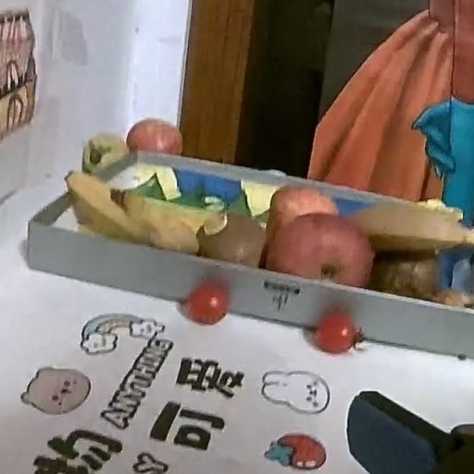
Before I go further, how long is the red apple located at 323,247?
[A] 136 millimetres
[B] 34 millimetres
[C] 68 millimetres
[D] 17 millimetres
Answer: [C]
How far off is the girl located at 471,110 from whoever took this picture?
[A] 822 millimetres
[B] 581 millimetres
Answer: [A]
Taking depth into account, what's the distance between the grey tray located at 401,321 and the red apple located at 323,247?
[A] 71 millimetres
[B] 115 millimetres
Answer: [A]
